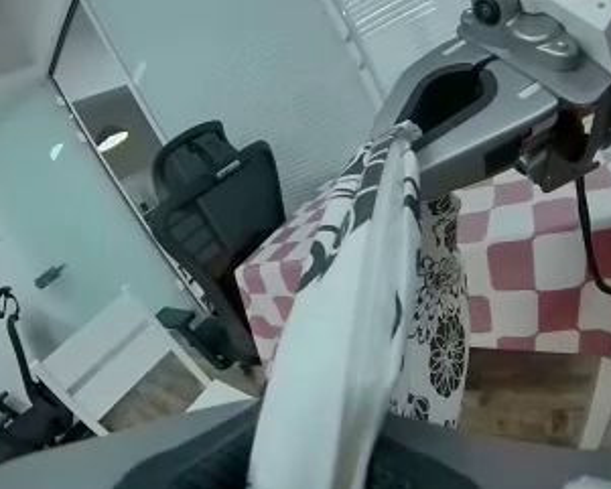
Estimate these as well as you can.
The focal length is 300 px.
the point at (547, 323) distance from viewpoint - 40.5 cm
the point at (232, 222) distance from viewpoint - 94.6 cm
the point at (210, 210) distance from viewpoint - 86.3 cm
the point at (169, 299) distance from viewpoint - 234.3 cm
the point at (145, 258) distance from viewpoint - 222.9 cm
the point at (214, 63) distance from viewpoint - 113.2 cm
